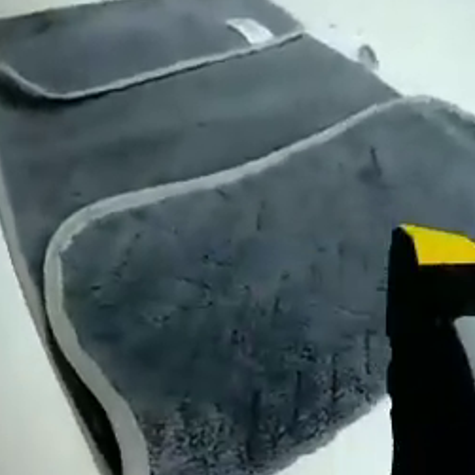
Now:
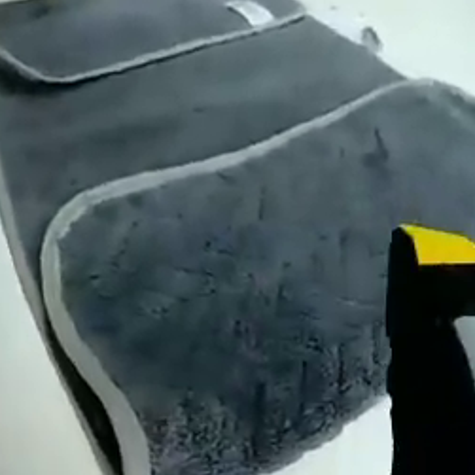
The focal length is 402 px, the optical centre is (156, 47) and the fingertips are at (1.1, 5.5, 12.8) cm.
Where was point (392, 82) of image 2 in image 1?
[389, 99]
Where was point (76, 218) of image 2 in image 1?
[78, 232]
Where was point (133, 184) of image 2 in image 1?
[133, 199]
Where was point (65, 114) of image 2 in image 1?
[69, 127]
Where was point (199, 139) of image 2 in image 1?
[199, 154]
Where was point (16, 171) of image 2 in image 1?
[18, 184]
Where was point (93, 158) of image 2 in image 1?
[96, 170]
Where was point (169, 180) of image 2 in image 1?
[169, 196]
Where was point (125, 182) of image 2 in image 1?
[126, 198]
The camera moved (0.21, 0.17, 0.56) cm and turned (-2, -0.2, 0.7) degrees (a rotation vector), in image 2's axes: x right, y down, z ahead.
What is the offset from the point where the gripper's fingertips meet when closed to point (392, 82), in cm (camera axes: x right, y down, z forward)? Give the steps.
Match in image 1: (389, 99)
Lens distortion: too large to triangulate
Depth by eye ~ 30.6 cm
Right of the camera ~ 20.6 cm
Down from the camera ~ 3.0 cm
From the fingertips = (right, down, depth) - fingertips = (20.6, 3.0, 30.6) - (1.1, 5.5, 12.8) = (19.5, -2.5, 17.8) cm
Would closing now pinch that exact spot? no
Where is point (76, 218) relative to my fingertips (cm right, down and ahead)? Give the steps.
Match in image 1: (78, 232)
Lens distortion: too large to triangulate
Depth by eye ~ 16.8 cm
Right of the camera ~ -3.6 cm
Down from the camera ~ 7.7 cm
From the fingertips = (right, down, depth) - fingertips = (-3.6, 7.7, 16.8) - (1.1, 5.5, 12.8) = (-4.7, 2.2, 4.0) cm
Would closing now pinch that exact spot? no
